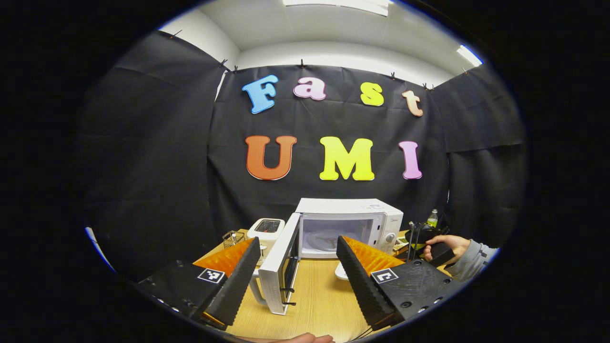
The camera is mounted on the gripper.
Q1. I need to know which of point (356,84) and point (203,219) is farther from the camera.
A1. point (356,84)

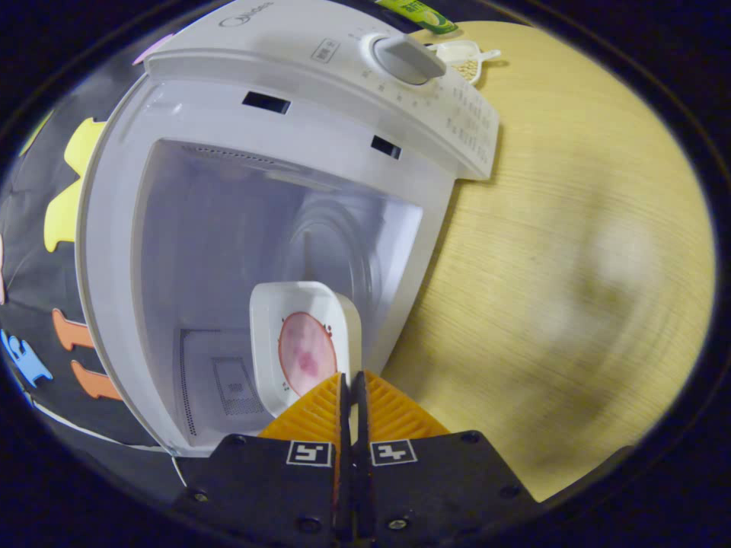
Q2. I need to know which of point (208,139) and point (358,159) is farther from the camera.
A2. point (358,159)

